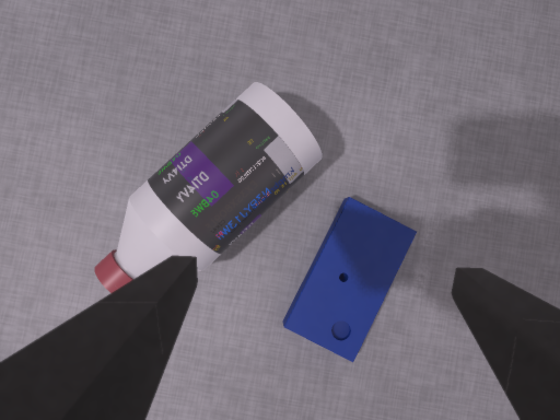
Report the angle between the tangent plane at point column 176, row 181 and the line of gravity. 65°.
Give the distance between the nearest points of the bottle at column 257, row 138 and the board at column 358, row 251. 3.2 cm.
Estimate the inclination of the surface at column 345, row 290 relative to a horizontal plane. 0°.
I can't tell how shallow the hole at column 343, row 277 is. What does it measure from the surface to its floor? 1.0 cm.
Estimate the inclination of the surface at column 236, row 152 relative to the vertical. 87°.
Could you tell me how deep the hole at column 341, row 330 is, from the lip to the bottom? 0.4 cm.
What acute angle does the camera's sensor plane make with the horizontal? 4°.
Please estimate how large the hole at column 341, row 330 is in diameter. 1.2 cm.
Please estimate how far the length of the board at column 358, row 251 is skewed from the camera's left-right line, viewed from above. 63°.
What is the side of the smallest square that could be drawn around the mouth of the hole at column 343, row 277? 0.6 cm.
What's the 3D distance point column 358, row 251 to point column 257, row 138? 10.1 cm.
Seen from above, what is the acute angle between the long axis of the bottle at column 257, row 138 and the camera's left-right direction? 44°.
